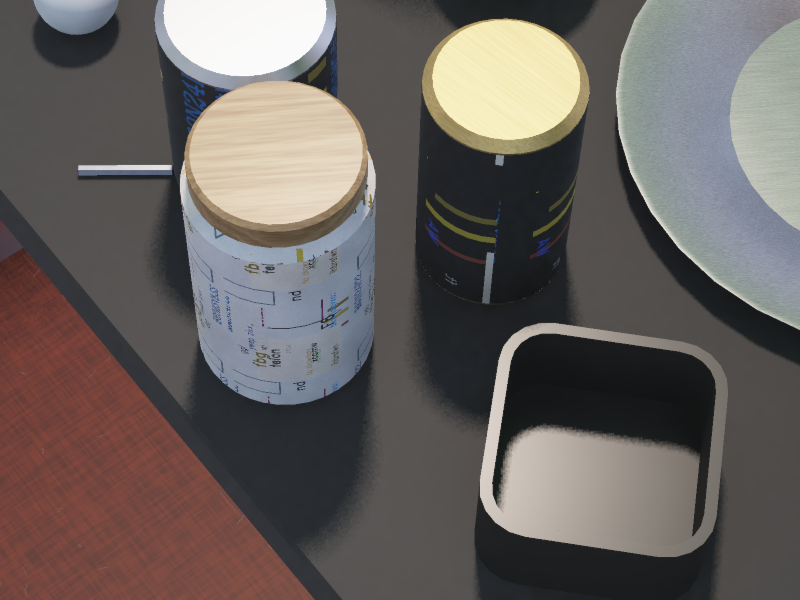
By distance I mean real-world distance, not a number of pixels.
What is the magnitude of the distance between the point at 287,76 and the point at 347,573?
201mm

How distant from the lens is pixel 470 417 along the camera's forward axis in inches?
35.74

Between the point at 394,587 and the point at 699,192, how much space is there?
8.98 inches

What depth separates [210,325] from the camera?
87.3 cm

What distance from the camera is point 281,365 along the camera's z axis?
874 mm

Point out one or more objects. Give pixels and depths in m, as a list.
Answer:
- tray (601, 463): 0.894 m

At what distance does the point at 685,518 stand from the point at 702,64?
0.227 meters

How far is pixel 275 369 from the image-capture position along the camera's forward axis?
877 millimetres

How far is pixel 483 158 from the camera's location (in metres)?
0.838

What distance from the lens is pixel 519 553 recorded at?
84.4 centimetres

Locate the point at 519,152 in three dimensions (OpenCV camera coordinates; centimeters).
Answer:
(4.6, -5.7, 83.4)

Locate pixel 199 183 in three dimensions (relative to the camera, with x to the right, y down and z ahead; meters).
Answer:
(-0.074, -0.043, 0.801)

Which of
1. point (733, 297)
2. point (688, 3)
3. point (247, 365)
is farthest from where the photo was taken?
point (688, 3)

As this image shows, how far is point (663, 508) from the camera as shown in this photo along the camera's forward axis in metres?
0.884

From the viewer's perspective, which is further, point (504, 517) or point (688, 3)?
point (688, 3)

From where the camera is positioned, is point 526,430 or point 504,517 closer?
point 504,517

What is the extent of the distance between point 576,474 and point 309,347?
12.4 cm

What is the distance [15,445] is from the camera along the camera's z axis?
5.974 ft
